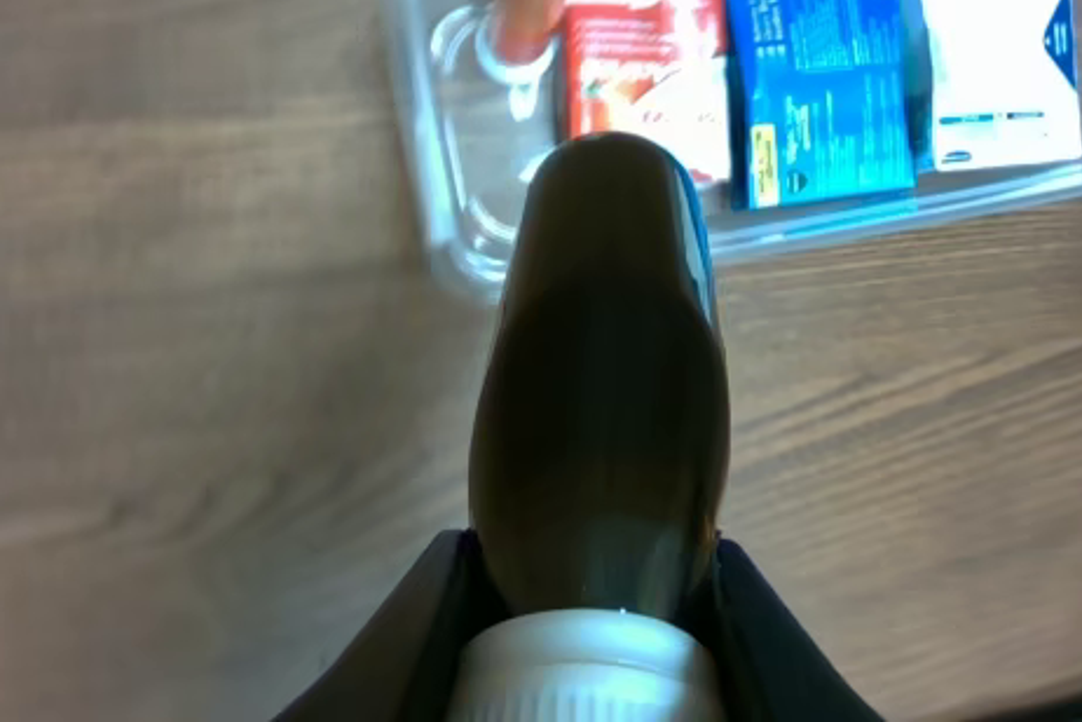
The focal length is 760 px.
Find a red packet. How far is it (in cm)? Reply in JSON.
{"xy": [645, 22], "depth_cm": 32.2}
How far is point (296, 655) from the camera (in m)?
0.354
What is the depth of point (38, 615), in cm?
33.3
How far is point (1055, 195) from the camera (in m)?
0.398
